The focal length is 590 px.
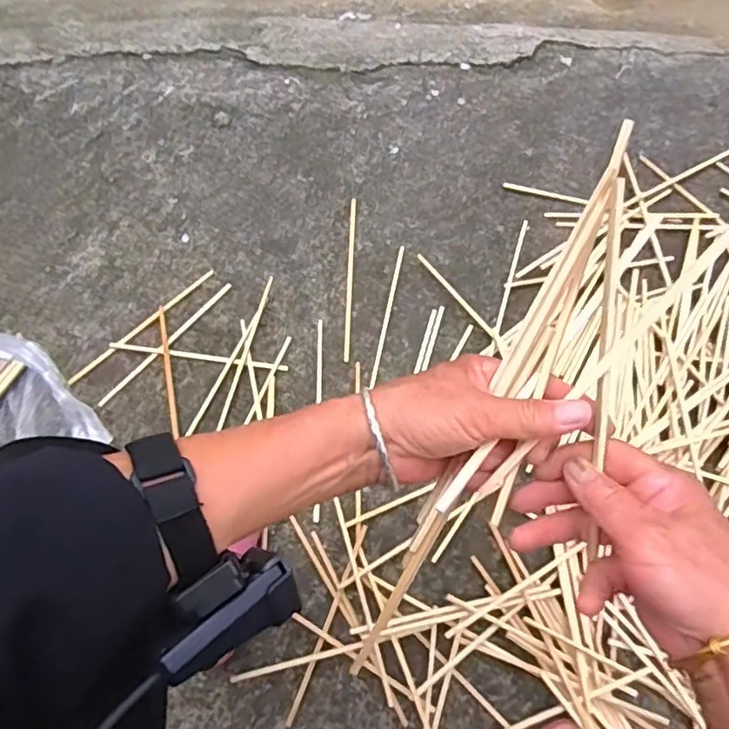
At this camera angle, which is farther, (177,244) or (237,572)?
(177,244)

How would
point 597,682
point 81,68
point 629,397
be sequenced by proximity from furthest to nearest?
point 81,68 > point 629,397 > point 597,682

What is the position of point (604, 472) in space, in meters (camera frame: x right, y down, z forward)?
(0.133, 0.060, 0.326)

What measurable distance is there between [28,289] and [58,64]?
14.99 inches

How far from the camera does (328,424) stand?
0.31 m

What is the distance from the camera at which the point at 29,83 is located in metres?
0.87

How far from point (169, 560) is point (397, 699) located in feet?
1.63

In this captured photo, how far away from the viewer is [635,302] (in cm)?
74.8

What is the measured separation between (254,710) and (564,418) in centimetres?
55.1

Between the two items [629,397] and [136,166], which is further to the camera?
[136,166]

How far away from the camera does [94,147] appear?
2.761 feet

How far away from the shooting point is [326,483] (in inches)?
12.54

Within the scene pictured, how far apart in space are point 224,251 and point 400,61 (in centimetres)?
40.4

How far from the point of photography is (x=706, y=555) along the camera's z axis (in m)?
0.27

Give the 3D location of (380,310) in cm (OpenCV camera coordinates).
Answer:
(2.1, -7.0, 77.3)

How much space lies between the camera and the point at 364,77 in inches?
34.59

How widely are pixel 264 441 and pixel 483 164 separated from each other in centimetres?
65.4

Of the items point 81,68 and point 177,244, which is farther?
point 81,68

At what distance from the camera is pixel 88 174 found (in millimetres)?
825

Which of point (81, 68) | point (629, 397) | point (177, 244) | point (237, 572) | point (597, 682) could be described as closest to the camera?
point (237, 572)

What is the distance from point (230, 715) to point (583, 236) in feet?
2.08

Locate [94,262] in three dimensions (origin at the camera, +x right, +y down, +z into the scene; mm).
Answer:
(-366, -139, 797)

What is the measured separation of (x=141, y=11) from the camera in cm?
98.5
